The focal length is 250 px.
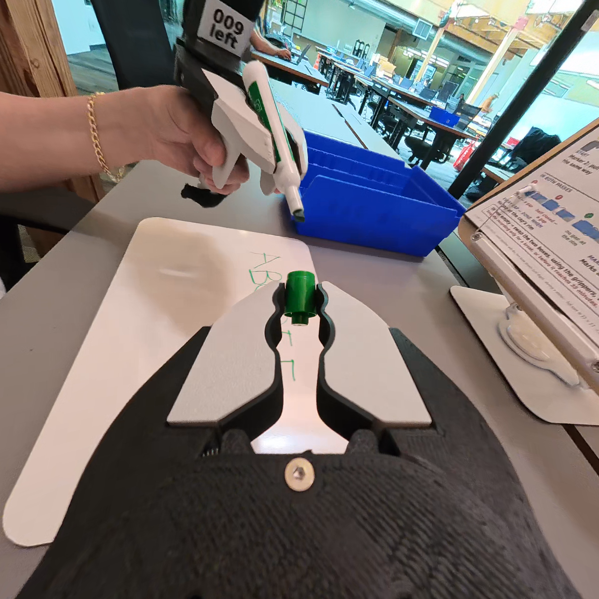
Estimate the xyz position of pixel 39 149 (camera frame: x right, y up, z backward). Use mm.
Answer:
(-248, 144, -240)

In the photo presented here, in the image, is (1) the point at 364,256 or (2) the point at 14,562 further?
(1) the point at 364,256

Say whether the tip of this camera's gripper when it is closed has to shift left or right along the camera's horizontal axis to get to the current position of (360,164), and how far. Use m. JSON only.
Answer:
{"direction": "right", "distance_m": 0.129}

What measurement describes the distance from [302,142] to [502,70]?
7665 mm

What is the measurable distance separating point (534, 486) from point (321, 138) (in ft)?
1.898

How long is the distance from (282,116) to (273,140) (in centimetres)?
5.0

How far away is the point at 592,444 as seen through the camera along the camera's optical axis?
290mm

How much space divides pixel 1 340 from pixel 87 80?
4.061 meters

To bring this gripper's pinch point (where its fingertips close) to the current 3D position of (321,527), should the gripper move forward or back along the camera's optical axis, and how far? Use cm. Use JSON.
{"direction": "back", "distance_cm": 10.2}

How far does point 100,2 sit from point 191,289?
1.293m

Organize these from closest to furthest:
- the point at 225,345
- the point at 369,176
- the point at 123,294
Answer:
the point at 225,345 → the point at 123,294 → the point at 369,176

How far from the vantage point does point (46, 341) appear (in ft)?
0.652

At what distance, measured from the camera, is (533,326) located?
41.4cm

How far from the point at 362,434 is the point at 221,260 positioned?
294 mm

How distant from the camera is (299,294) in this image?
0.427 feet

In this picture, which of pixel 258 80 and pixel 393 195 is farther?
pixel 393 195

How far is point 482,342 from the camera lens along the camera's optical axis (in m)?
0.361

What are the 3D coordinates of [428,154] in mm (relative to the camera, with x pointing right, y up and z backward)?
(1593, 1798, -3111)

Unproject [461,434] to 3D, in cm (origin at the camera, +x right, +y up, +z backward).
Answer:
(3.9, -3.3, -6.1)

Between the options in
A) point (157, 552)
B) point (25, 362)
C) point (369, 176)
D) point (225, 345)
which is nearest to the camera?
point (157, 552)

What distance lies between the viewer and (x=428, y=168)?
4.155 m

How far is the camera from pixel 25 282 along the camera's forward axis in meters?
0.226

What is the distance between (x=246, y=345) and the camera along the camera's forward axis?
8.6 cm

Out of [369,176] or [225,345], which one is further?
[369,176]

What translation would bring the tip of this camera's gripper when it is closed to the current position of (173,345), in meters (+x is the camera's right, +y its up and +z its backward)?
(-0.113, -0.049, -0.080)

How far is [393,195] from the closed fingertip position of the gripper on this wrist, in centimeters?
30.2

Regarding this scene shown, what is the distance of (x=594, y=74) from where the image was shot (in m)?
4.102
